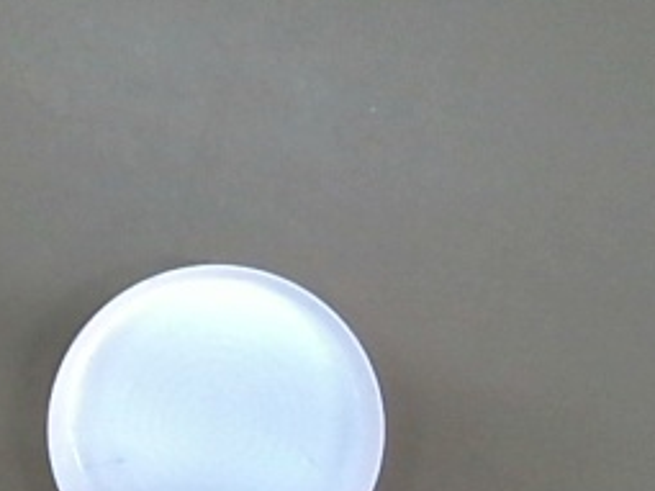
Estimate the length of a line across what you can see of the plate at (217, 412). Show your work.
Actual size ≈ 18.4 cm
Opposite edges: (50, 430), (384, 430)
Size in pixels = 384 − 50 = 334 px
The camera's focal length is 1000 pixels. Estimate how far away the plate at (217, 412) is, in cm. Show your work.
Distance = focal length × actual size ÷ size in pixels = 1000 × 18.4 ÷ 334 = 55.1 cm
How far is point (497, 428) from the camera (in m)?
0.559
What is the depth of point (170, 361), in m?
0.551
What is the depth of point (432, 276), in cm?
55.3
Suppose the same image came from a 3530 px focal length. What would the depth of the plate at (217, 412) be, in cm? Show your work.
Distance = focal length × actual size ÷ size in pixels = 3530 × 18.4 ÷ 334 = 194.5 cm
